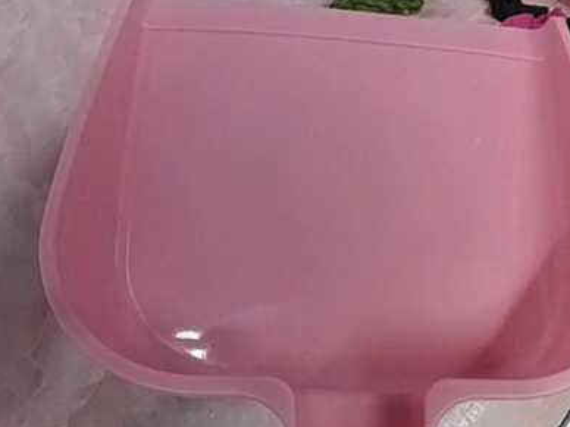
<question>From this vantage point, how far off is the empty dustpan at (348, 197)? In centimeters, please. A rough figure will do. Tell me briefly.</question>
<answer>14 centimetres from the camera.</answer>
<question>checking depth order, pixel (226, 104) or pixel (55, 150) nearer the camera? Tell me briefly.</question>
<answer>Pixel (226, 104) sits closer.</answer>
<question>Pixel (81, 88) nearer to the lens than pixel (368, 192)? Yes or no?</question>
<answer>No</answer>
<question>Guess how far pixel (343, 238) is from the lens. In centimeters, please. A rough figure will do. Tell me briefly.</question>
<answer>About 13 centimetres.</answer>
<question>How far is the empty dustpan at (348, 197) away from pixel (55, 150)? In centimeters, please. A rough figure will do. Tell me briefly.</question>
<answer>Best guess: 20 centimetres.</answer>
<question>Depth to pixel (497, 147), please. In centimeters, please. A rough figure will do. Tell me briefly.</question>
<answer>Pixel (497, 147) sits about 14 centimetres away.</answer>
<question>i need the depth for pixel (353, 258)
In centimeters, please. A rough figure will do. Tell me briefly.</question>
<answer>Around 13 centimetres.</answer>
